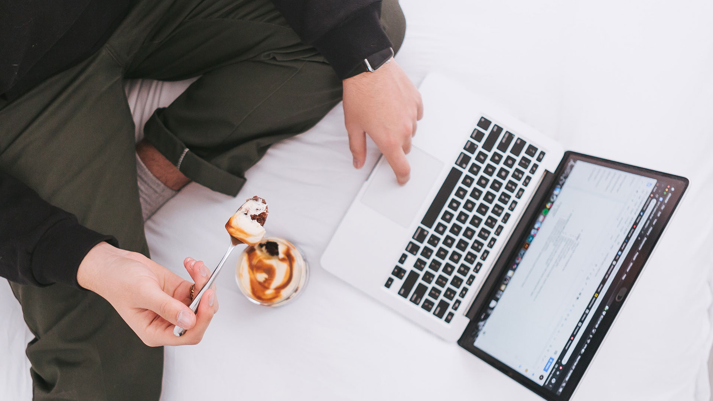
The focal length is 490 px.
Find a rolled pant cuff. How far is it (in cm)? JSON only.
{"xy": [189, 159], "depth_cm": 65.1}
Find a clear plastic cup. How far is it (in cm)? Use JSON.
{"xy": [272, 273], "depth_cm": 67.9}
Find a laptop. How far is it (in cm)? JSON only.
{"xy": [503, 240], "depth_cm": 64.3}
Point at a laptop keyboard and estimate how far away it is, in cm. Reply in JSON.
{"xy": [464, 219], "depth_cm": 64.6}
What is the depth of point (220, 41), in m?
0.651
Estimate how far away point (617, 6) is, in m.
0.724
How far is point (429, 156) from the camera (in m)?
0.652
